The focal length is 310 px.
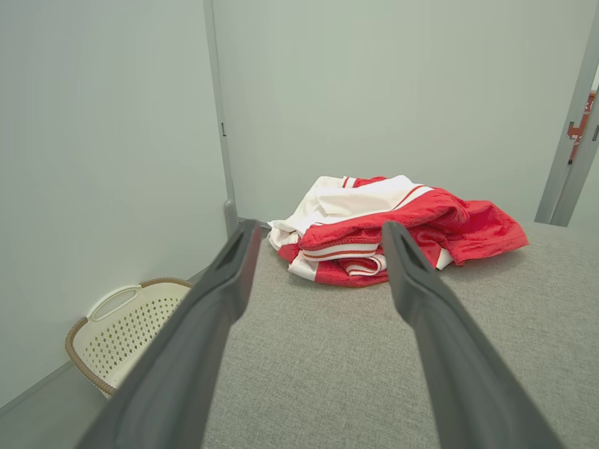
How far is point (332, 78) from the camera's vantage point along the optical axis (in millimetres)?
832

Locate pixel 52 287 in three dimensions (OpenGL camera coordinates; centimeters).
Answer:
(-45.7, -11.7, -56.8)

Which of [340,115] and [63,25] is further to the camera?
[340,115]

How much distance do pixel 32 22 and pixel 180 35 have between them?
283 mm

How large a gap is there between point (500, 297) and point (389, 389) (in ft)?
0.558

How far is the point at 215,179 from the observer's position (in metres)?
0.853

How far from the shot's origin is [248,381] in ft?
0.883

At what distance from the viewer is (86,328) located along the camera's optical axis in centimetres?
64.7

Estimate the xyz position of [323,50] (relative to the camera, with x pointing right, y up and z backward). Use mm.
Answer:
(66, 480, -812)

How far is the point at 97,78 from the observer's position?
1.779 feet

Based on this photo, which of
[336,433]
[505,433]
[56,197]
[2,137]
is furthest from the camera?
[56,197]

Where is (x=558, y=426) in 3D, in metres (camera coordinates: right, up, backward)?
(0.192, -0.150, -0.211)

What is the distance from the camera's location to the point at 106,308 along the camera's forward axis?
0.678 m

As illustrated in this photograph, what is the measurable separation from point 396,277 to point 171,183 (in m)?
0.737

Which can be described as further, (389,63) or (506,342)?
(389,63)

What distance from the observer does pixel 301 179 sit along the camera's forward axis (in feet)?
3.310

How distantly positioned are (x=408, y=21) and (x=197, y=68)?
0.521m

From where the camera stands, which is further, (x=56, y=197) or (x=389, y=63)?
(x=389, y=63)

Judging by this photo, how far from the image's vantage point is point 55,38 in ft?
1.554

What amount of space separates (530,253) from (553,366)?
190 millimetres

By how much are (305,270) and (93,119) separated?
0.502 metres

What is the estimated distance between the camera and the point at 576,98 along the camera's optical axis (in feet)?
2.028

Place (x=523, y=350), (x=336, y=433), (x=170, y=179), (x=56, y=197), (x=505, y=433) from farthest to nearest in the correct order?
(x=170, y=179), (x=56, y=197), (x=523, y=350), (x=336, y=433), (x=505, y=433)
